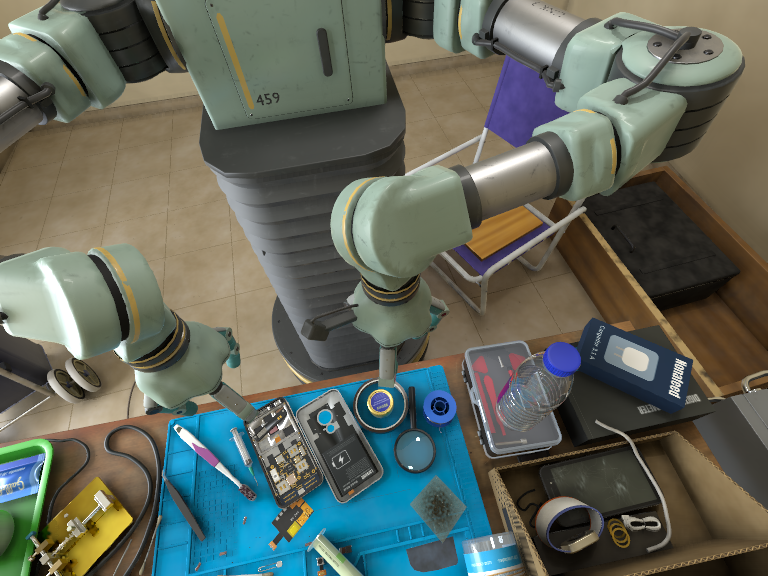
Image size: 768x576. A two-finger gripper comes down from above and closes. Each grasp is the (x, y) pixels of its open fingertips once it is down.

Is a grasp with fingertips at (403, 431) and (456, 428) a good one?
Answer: No

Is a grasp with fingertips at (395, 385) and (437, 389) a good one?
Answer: No

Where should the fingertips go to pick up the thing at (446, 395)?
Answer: [[417, 403], [460, 417]]

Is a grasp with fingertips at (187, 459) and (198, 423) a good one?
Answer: Yes

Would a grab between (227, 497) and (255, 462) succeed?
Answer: No

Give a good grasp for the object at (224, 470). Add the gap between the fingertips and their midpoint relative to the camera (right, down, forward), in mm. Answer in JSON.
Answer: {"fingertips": [[200, 465], [217, 445]], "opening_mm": 34, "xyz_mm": [-265, 253, 580]}

